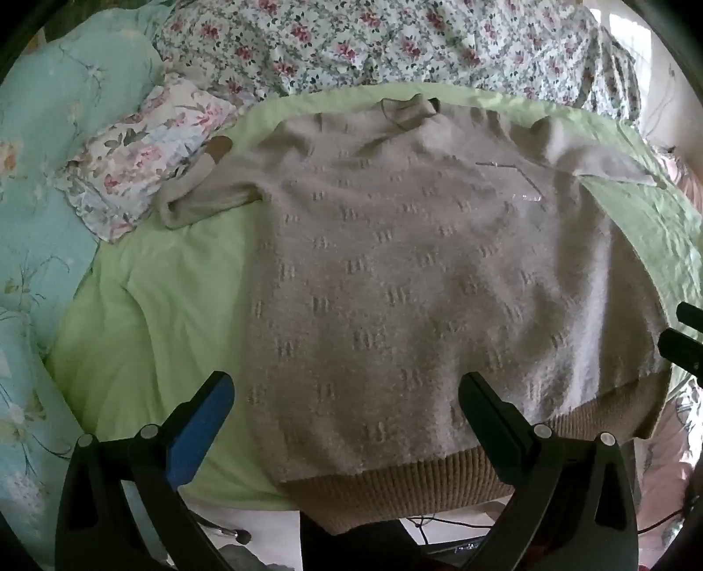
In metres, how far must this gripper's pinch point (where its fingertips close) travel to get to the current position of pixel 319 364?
0.084

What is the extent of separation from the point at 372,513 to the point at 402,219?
0.935ft

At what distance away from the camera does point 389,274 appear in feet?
0.802

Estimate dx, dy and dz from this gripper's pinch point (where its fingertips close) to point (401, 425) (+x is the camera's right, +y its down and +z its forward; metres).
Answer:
(0.040, 0.059, 0.046)

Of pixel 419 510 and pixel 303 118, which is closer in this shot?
pixel 419 510

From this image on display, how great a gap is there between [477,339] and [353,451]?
12.9 cm

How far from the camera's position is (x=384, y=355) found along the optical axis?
20.5 centimetres

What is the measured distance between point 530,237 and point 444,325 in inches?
6.34

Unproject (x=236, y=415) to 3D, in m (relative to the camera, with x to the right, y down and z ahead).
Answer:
(-0.091, 0.100, 0.196)

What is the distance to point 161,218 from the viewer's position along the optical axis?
0.336m

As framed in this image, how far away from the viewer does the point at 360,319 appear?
0.736 ft

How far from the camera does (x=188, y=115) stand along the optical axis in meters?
0.397

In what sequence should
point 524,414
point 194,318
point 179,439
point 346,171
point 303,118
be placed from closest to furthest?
point 179,439 → point 524,414 → point 194,318 → point 346,171 → point 303,118

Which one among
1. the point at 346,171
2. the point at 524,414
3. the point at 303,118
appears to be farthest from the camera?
the point at 303,118

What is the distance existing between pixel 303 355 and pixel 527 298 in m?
0.205

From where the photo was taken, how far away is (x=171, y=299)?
27.1cm

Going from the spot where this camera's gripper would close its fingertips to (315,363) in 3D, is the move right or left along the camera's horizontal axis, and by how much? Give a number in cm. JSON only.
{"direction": "left", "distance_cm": 2.4}

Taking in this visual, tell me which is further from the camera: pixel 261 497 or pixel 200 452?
pixel 261 497

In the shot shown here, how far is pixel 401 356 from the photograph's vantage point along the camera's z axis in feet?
0.666

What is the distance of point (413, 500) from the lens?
160 millimetres

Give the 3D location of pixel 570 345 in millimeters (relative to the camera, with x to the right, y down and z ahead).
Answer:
(190, 43, 170)

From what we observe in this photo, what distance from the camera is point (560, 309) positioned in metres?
0.191

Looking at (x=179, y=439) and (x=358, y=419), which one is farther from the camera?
(x=358, y=419)

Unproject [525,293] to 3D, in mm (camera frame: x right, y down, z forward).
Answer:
(165, -1, 211)

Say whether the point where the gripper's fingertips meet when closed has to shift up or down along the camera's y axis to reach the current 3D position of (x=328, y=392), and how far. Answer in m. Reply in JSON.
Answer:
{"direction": "down", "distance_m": 0.039}

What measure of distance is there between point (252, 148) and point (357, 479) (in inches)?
19.65

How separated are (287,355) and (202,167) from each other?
37.8 centimetres
